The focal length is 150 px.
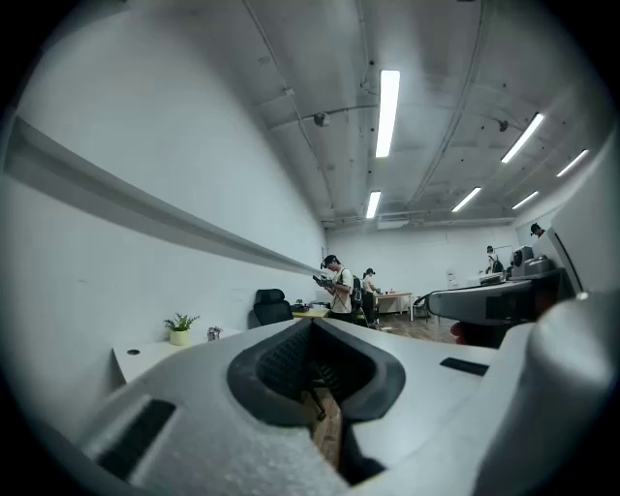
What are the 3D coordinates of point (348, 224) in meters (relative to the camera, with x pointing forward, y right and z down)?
(4.625, 1.289, -0.751)

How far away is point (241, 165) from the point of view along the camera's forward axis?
111.5cm

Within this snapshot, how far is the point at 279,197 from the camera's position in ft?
5.917

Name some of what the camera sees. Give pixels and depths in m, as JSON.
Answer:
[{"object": "cup", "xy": [212, 334], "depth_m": 0.502}]

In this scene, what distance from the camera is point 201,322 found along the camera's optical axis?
2.603ft

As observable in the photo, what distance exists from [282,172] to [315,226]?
173.8 cm

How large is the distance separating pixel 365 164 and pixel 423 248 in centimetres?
320.9

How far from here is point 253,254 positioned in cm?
144.5

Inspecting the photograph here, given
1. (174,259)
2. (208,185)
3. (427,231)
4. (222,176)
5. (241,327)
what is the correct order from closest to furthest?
(174,259) < (208,185) < (222,176) < (241,327) < (427,231)

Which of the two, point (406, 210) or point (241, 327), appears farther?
point (406, 210)

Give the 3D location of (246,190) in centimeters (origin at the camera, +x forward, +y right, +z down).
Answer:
(117.8, -54.4, -50.0)

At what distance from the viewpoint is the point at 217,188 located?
2.860 ft

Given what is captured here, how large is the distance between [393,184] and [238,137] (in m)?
3.179

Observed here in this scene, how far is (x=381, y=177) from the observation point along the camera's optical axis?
2719 mm

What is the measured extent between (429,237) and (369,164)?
320.3 cm

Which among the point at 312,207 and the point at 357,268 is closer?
the point at 312,207

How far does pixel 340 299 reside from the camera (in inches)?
70.43

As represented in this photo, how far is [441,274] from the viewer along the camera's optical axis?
3403 millimetres
